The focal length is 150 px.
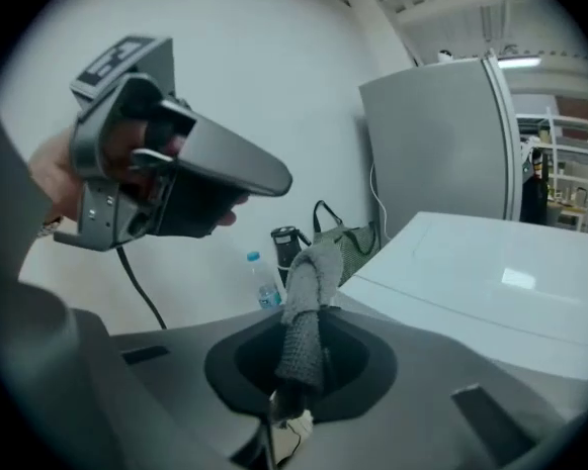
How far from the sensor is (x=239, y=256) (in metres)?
0.428

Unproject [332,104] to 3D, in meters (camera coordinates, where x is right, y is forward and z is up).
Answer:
(0.162, 0.537, 0.581)

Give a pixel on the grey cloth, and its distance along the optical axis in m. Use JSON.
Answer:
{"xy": [311, 278], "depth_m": 0.101}

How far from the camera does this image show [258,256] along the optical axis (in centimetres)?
37.8

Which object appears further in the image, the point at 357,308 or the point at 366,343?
the point at 357,308

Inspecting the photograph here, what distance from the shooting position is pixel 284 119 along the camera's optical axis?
0.447m

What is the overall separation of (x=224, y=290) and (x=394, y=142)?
2.616ft

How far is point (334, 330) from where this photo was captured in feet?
0.234

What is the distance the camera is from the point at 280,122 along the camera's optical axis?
0.442 m

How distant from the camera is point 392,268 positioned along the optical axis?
155 mm

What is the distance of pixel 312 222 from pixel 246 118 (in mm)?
406

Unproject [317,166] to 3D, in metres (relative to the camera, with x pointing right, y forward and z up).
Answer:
(0.084, 0.532, 0.256)

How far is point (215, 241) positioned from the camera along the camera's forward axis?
393 millimetres

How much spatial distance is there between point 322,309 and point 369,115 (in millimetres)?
738

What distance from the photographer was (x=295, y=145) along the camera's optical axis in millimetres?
478

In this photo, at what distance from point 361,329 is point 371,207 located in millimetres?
763

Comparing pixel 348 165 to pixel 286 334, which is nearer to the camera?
pixel 286 334

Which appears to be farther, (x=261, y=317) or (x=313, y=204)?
(x=313, y=204)
